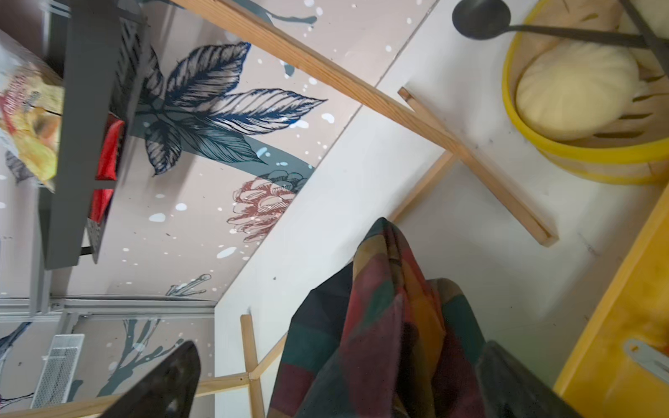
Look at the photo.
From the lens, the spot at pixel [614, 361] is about 20.8 centimetres away.
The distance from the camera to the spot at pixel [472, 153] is 30.9 centimetres.
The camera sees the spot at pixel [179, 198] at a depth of 63.3 centimetres.
